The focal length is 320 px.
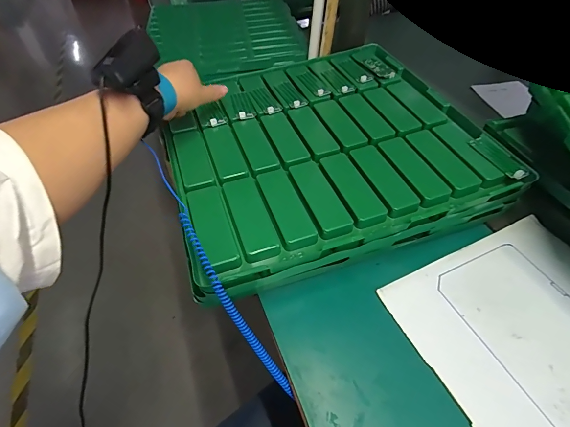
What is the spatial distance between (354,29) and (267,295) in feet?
1.68

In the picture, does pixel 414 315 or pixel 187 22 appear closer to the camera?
pixel 414 315

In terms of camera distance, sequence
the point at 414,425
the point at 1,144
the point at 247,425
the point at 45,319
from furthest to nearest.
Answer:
the point at 45,319 → the point at 247,425 → the point at 414,425 → the point at 1,144

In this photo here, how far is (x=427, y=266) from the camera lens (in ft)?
1.23

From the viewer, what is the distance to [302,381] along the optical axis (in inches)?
11.98

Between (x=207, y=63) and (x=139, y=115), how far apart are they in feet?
1.33

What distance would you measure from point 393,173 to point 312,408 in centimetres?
26.8

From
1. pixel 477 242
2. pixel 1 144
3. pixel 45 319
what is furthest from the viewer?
pixel 45 319

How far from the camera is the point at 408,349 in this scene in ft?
1.03

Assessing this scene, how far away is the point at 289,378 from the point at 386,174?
25.1 cm

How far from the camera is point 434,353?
1.038 feet

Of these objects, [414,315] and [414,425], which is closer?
[414,425]

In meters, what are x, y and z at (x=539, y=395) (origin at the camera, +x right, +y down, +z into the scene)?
(0.224, 0.160, 0.287)

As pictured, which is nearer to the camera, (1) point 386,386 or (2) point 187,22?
(1) point 386,386

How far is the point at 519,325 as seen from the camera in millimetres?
327

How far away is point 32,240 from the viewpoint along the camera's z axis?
242 mm

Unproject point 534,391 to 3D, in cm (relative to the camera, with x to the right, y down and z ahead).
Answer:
(22.1, 15.8, 28.9)

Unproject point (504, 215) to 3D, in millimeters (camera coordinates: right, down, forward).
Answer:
(281, 3, 417)

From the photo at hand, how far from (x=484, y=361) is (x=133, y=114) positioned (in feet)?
1.36

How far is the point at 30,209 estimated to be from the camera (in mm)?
237

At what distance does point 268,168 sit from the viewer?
40.2 cm

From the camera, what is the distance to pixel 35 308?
111.1 centimetres

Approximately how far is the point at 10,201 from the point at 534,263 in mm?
500
